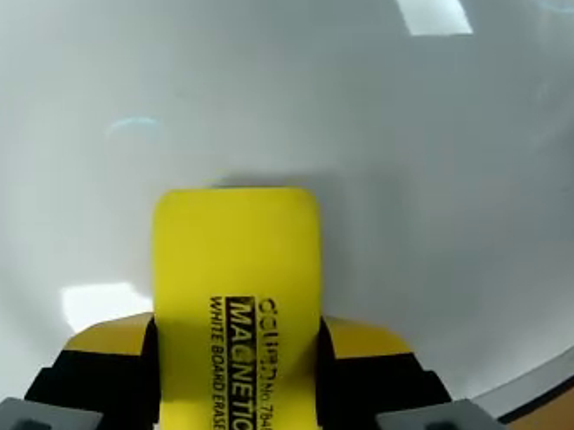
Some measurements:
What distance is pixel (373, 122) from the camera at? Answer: Pixel (373, 122) sits about 14.1 centimetres away.
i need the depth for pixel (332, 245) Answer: 13.5 centimetres from the camera.
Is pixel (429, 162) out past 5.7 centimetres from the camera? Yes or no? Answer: yes
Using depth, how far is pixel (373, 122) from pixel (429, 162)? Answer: Around 2.8 centimetres, point to point.
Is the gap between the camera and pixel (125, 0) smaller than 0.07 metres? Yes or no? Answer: no
